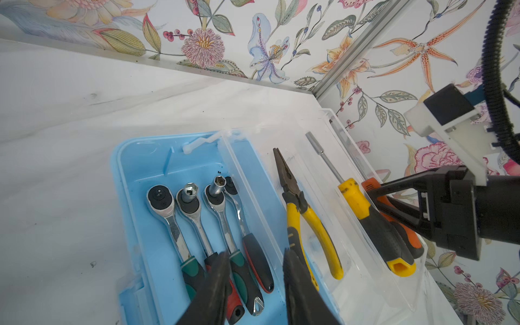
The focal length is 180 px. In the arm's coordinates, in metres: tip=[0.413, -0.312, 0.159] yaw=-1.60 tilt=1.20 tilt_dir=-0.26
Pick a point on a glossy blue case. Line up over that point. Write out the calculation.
Glossy blue case: at (135, 157)
Spot straight below the gripper: (188, 288)
Error right in the image ≈ -0.086 m
Error up in the image ≈ 0.098 m
Image right, in the arm's axes = (cos(yaw), sin(yaw)) = (cos(-1.60), sin(-1.60)) = (-0.029, -1.000)
Image up, in the arm's axes = (-sin(yaw), cos(yaw)) = (1.000, -0.029)
Move = error right × image right + error up × image up = -0.086 × (-0.029, -1.000) + 0.098 × (1.000, -0.029) = (0.100, 0.083) m
Target = tip + move = (0.413, -0.312) + (0.100, 0.083) = (0.513, -0.229) m
Length of the move = √(0.100² + 0.083²) = 0.130 m
Lined up to begin with (within 0.02 m)? 0.130 ≥ 0.02, so no
